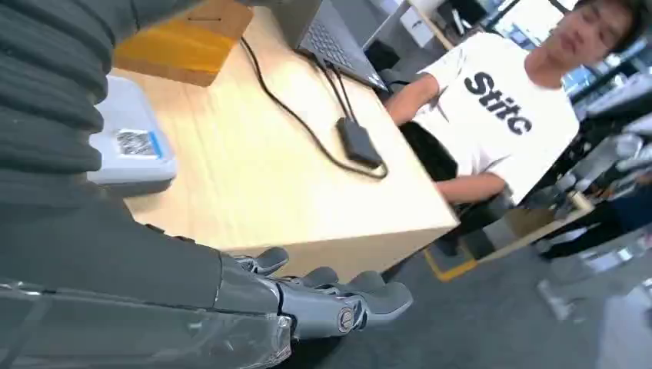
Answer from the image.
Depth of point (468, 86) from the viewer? 103.8 cm
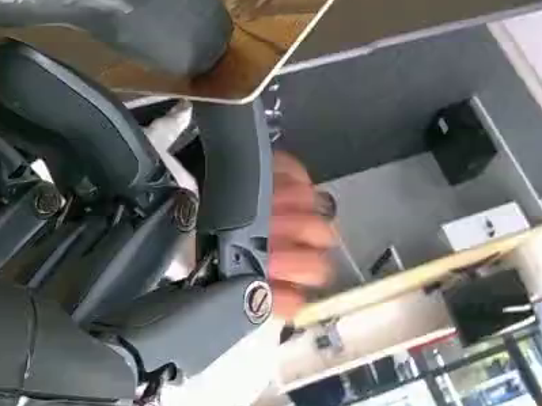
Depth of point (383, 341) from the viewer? 294.0 cm
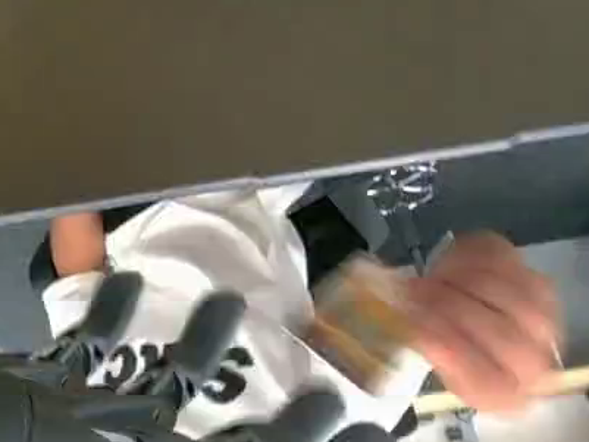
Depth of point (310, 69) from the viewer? 29.1 cm
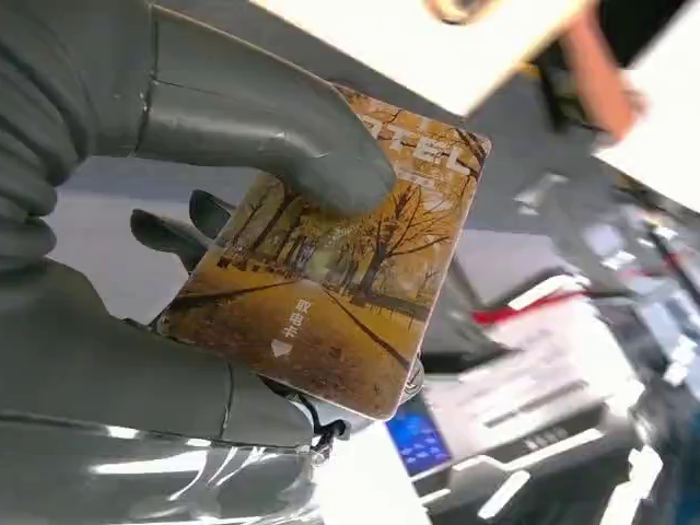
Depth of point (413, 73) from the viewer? 49.4 cm
